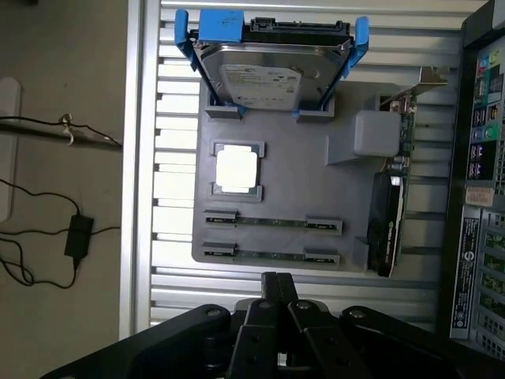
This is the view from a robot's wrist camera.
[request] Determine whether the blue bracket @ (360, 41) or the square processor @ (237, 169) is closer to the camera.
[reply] blue bracket
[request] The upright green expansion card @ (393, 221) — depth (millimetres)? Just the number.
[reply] 263
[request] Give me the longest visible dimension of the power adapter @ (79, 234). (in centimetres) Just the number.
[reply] 18.6
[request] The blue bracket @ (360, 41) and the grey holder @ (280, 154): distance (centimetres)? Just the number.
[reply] 17.0
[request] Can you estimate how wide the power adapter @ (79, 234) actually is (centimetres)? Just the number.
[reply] 9.4
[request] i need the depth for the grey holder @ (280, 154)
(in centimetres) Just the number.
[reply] 33.8
